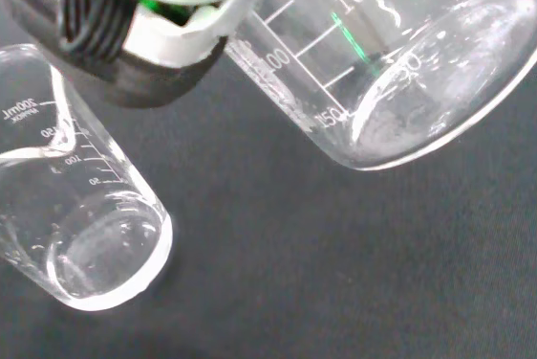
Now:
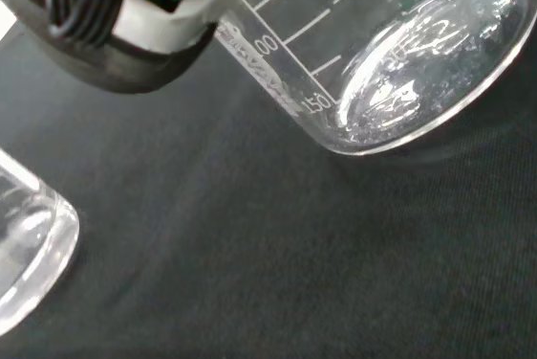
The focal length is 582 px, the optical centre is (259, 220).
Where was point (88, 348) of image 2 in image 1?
[206, 351]
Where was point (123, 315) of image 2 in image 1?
[236, 332]
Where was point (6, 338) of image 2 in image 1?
[116, 315]
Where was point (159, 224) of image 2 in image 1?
[257, 257]
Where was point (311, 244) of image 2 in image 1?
[397, 328]
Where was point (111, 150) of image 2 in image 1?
[190, 154]
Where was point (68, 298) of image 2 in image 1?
[175, 297]
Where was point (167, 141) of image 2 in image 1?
[253, 172]
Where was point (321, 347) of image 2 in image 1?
out of view
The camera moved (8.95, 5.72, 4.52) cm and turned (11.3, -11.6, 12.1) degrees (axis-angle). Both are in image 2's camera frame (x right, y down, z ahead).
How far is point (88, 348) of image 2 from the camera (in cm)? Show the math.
Match in image 1: (206, 351)
Lens distortion: small
Without the rotation = (206, 351) rotated by (-11.3, 11.6, -12.1) degrees = (368, 476)
Disparity in x = 368 - 88 = 280 px
Pixels from centre = 368 - 259 = 109 px
Depth = (focal length * move right - pixels from centre * move ahead) / disparity = (582 * 8.95 - 109 * 4.52) / 280 = (5208.9 - 492.68) / 280 = 4716.22 / 280 = 16.8 cm
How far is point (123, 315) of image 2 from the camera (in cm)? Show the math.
Match in image 1: (236, 332)
Lens distortion: small
Without the rotation = (236, 332) rotated by (-11.3, 11.6, -12.1) degrees = (395, 450)
Disparity in x = 395 - 123 = 272 px
Pixels from centre = 395 - 259 = 136 px
Depth = (focal length * move right - pixels from centre * move ahead) / disparity = (582 * 8.95 - 136 * 4.52) / 272 = (5208.9 - 614.72) / 272 = 4594.18 / 272 = 16.9 cm
